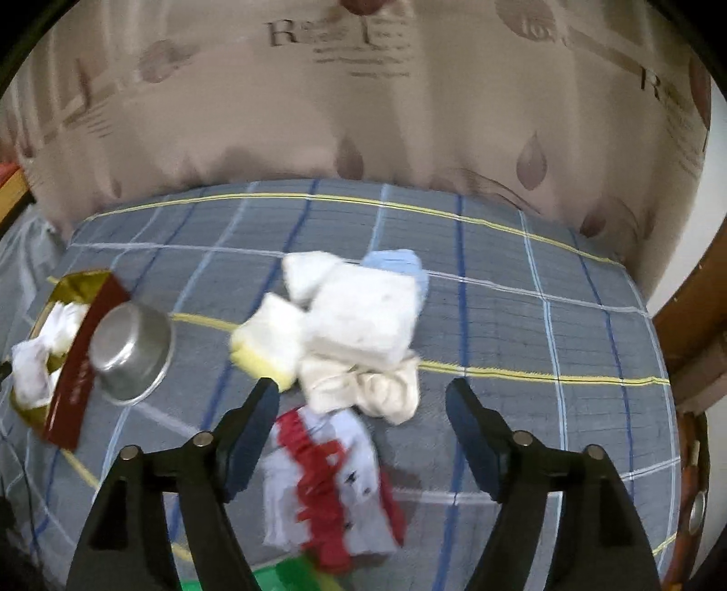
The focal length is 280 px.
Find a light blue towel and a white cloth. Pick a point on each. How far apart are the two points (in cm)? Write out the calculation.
Light blue towel: pixel (402, 261), depth ≈ 25.9 cm
White cloth: pixel (331, 384), depth ≈ 17.8 cm
Offset in the image plane ≈ 11.0 cm
Depth offset = 25.9 - 17.8 = 8.1 cm
Total distance = √(offset in the image plane² + depth offset²) = √(11.0² + 8.1²) = 13.7 cm
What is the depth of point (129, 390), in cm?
19.6
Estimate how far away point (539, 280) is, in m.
0.29
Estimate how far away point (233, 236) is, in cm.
33.8
